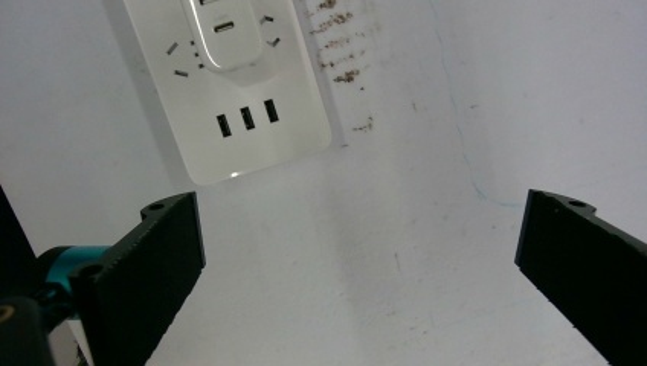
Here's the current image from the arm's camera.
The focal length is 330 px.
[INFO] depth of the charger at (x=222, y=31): 17.7 cm
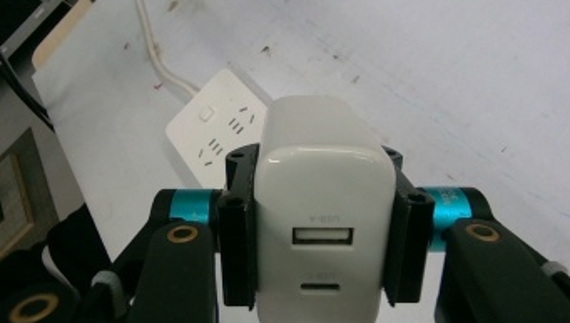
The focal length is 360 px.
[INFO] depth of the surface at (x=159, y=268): 6.1 cm
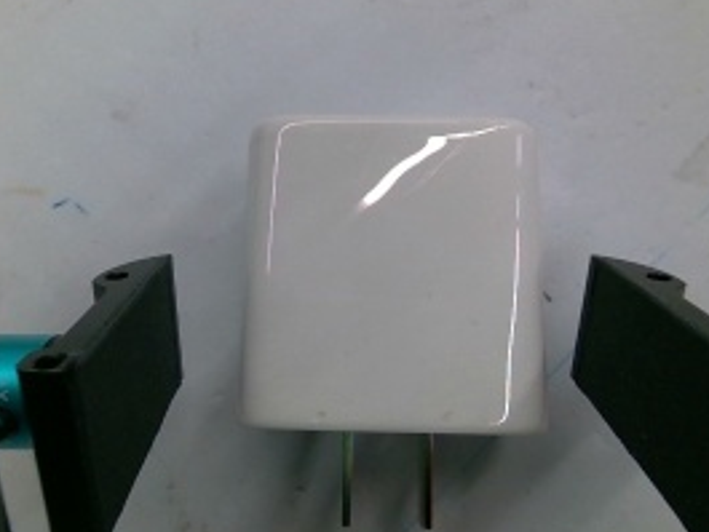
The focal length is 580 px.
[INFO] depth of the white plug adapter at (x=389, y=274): 8.7 cm
